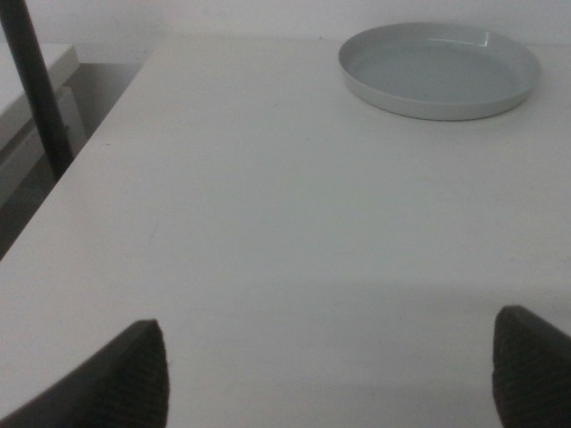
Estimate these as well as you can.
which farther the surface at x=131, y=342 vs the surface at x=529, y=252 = The surface at x=529, y=252.
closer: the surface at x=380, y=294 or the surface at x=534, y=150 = The surface at x=380, y=294.
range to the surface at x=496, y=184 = 37.2 cm.
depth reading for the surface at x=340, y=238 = 33.6 cm.
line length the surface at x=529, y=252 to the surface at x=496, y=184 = 7.2 cm.
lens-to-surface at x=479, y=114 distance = 44.0 cm.
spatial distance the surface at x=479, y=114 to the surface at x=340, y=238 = 19.2 cm.
